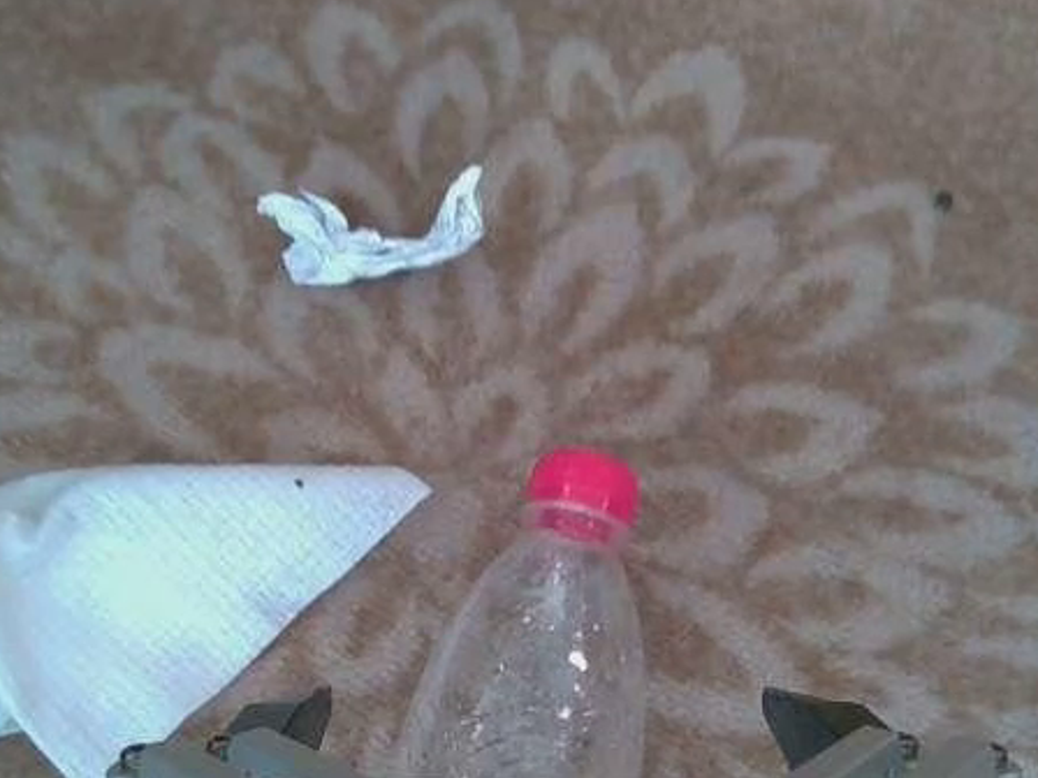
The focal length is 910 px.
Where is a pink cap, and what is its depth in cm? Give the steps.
Pixel: (580, 478)
Edge pixels: (533, 469), (637, 494)
Apparent size = √((637 − 533)² + (494 − 469)²) = 107 px
Actual size ≈ 3.2 cm
Distance = focal length × actual size / apparent size = 910 × 3.2 / 107 = 27.2 cm
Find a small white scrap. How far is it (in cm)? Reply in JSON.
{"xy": [327, 253], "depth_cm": 32.0}
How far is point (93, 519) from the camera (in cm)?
27.1
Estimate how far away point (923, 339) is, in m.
0.331
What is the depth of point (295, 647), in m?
0.282
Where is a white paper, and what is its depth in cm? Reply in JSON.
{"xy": [77, 607], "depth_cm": 26.5}
